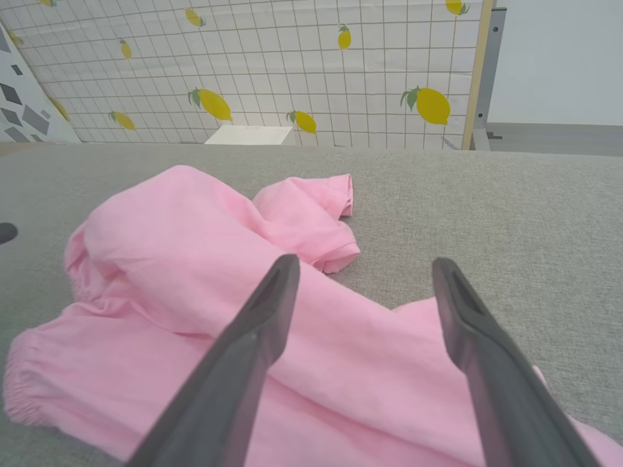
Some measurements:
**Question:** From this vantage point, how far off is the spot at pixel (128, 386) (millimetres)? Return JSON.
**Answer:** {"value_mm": 185}

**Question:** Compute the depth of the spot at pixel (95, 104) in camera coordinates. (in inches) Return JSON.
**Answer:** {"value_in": 43.2}

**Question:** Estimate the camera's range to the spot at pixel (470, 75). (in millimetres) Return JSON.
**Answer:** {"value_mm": 709}

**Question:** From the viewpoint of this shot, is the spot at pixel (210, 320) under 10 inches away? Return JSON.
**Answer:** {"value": true}

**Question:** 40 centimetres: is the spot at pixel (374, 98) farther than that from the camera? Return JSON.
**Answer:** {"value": true}

